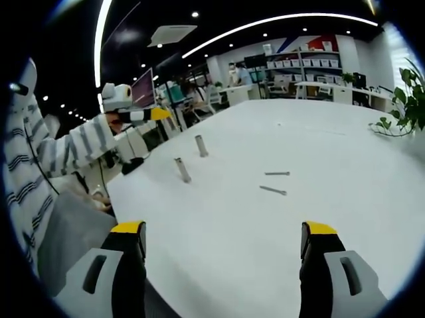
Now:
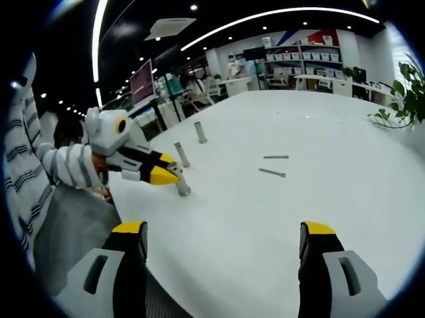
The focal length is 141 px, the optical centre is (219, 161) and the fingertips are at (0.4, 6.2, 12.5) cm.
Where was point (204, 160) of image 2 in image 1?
[205, 175]
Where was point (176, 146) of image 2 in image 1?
[176, 161]
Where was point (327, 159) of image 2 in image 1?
[328, 173]
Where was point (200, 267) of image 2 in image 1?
[200, 272]
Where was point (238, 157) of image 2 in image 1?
[239, 172]
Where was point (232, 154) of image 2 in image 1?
[233, 169]
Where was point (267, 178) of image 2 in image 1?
[269, 194]
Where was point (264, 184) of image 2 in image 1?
[265, 201]
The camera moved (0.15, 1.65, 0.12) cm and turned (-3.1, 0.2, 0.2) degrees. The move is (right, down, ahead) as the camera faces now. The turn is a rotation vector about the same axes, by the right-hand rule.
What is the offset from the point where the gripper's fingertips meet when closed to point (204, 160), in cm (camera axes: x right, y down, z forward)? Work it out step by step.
In image 1: (205, 175)
Lens distortion: small
Corrected for the turn = (205, 175) rotated by (3.1, -0.2, -0.2) degrees = (205, 167)
Shift in y = 167 - 160 = 7 px, too small to triangulate
Estimated depth: about 33.7 cm
Right of the camera = (x - centre x) * depth / focal length = (204 - 219) * 33.7 / 141 = -3.6 cm
Down from the camera = (y - centre y) * depth / focal length = (160 - 161) * 33.7 / 141 = -0.2 cm
From the fingertips = (right, down, depth) - fingertips = (-3.6, -0.2, 33.7) - (0.4, 6.2, 12.5) = (-4.0, -6.4, 21.2) cm
Would closing now pinch that exact spot? no
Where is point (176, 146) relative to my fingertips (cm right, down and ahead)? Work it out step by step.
In image 1: (176, 161)
Lens distortion: small
Corrected for the turn = (176, 161) rotated by (3.1, -0.2, -0.2) degrees = (175, 154)
Shift in y = 154 - 146 = 8 px, too small to triangulate
Estimated depth: about 30.2 cm
Right of the camera: about -9.6 cm
Down from the camera: about -3.4 cm
From the fingertips = (right, down, depth) - fingertips = (-9.6, -3.4, 30.2) - (0.4, 6.2, 12.5) = (-10.0, -9.6, 17.7) cm
Would closing now pinch that exact spot? no
